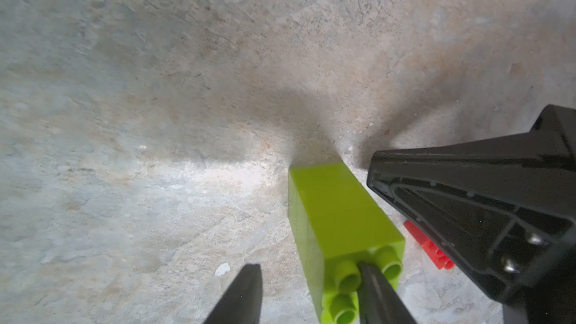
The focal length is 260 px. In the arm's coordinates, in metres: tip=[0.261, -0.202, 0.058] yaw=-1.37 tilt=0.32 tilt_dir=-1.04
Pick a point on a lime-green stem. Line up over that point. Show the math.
Lime-green stem: pixel (336, 223)
Going straight down, the gripper lands at: (311, 273)
Gap right in the picture ≈ 0.010 m
Gap up in the picture ≈ 0.015 m
Picture right, in the arm's axes = (cos(yaw), sin(yaw)) = (cos(-1.37), sin(-1.37)) = (0.199, -0.980)
Picture up, in the arm's axes = (-sin(yaw), cos(yaw)) = (0.980, 0.199)
Move = gap right × picture right + gap up × picture up = 0.010 × (0.199, -0.980) + 0.015 × (0.980, 0.199) = (0.017, -0.007) m
New position = tip + move = (0.261, -0.202) + (0.017, -0.007) = (0.278, -0.209) m
Distance to move = √(0.017² + (-0.007)²) = 0.018 m
Lined up before moving (within 0.02 m)? 0.018 < 0.02, so yes
